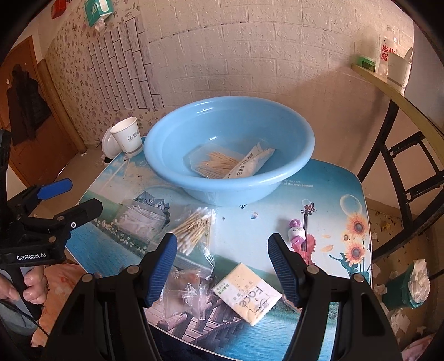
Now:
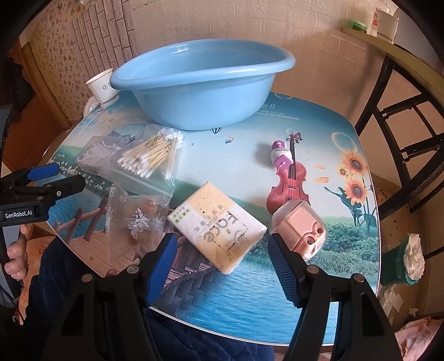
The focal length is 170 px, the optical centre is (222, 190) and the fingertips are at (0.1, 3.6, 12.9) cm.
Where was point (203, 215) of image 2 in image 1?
[238, 289]
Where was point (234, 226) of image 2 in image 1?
[260, 296]
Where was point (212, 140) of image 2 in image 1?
[240, 215]
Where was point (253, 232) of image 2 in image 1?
[273, 299]
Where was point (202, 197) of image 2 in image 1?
[237, 275]
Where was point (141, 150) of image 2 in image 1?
[184, 232]
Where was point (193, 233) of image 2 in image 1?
[232, 301]
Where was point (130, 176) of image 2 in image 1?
[178, 255]
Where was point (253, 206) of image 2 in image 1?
[272, 275]
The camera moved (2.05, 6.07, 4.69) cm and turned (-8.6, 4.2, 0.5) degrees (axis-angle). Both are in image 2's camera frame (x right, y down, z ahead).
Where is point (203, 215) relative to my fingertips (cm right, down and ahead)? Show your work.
Same point in image 1: (238, 289)
Lens distortion: too large to triangulate
Depth by eye ≈ 12.6 cm
Right of the camera = (x - centre x) * depth / focal length = (203 - 222) * 12.6 / 170 = -1.4 cm
Down from the camera = (y - centre y) * depth / focal length = (215 - 190) * 12.6 / 170 = 1.9 cm
Offset = (right, down, depth) - fingertips = (-1.4, 1.9, 12.6) - (0.1, 3.6, 12.9) = (-1.5, -1.7, -0.3) cm
Between the fingers? maybe
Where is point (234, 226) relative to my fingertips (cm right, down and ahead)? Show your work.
Same point in image 1: (260, 296)
Lens distortion: too large to triangulate
Depth by eye ≈ 12.2 cm
Right of the camera = (x - centre x) * depth / focal length = (234 - 222) * 12.2 / 170 = 0.9 cm
Down from the camera = (y - centre y) * depth / focal length = (226 - 190) * 12.2 / 170 = 2.6 cm
Offset = (right, down, depth) - fingertips = (0.9, 2.6, 12.2) - (0.1, 3.6, 12.9) = (0.8, -1.0, -0.7) cm
Between the fingers? maybe
